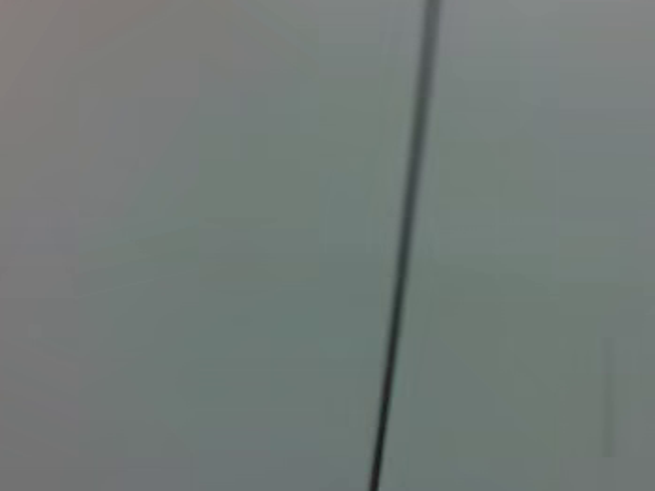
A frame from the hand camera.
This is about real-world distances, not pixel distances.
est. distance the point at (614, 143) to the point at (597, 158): 9 mm
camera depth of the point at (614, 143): 434 mm
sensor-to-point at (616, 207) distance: 424 mm
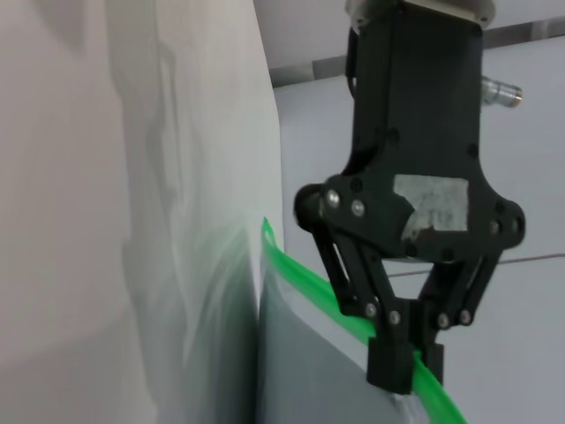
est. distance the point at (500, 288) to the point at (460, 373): 116 mm
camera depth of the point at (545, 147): 748 mm
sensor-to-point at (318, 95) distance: 857 mm
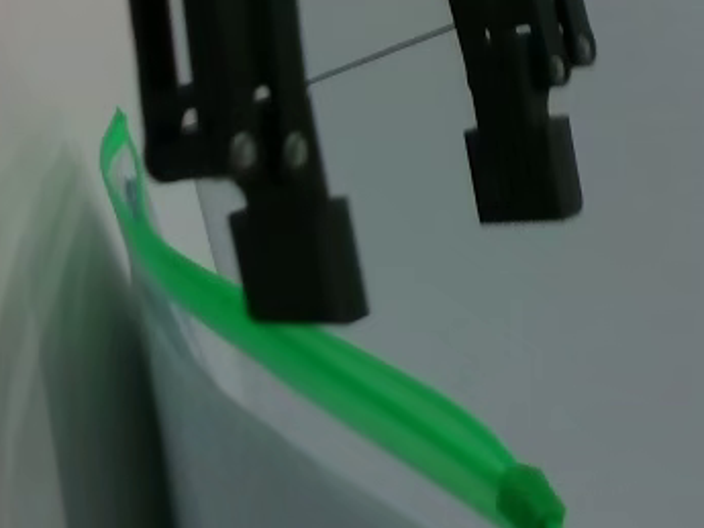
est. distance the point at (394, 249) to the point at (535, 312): 72 mm
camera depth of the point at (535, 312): 541 mm
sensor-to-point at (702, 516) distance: 499 mm
